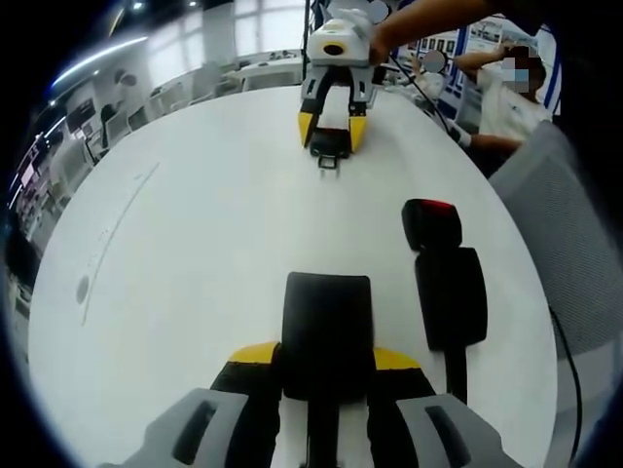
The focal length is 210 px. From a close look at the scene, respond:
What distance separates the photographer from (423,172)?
0.793 ft

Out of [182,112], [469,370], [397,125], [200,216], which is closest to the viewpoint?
[469,370]

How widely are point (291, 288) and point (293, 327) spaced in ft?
0.074

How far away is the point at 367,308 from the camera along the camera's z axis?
0.108 metres

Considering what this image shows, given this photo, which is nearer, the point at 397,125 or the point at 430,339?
the point at 430,339

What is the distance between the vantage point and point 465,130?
0.768 m

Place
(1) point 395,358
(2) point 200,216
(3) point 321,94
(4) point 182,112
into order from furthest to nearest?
(4) point 182,112, (3) point 321,94, (2) point 200,216, (1) point 395,358

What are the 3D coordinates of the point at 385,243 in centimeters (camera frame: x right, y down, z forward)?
(5.8, -0.8, 17.6)

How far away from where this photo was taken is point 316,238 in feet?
0.581

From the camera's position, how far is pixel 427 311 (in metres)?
0.129

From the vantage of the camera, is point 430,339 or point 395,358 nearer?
point 395,358

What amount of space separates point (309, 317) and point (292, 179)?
16.6 cm

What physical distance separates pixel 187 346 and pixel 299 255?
0.118 m

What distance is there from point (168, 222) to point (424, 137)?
1.416 ft

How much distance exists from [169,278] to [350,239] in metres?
0.170

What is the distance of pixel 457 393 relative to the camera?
0.314 ft

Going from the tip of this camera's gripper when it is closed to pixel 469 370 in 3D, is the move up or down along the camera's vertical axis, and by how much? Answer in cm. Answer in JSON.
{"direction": "down", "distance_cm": 3.5}

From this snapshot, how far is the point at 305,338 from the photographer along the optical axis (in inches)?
3.93

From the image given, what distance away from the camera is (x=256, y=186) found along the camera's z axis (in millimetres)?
215

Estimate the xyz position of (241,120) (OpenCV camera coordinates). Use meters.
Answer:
(-0.160, -0.272, 0.341)

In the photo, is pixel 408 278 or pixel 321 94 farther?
pixel 321 94

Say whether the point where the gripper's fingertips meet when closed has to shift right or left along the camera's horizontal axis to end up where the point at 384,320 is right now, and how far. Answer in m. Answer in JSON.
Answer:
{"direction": "right", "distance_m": 0.044}

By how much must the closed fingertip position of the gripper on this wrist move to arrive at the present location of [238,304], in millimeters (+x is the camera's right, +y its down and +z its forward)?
(-65, -19, 28)

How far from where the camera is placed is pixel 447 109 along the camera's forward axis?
1.385 meters

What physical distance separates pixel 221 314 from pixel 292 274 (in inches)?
2.76

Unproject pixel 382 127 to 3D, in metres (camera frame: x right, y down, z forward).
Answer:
(0.115, -0.230, 0.318)

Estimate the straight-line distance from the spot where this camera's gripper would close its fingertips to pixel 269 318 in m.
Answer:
0.048
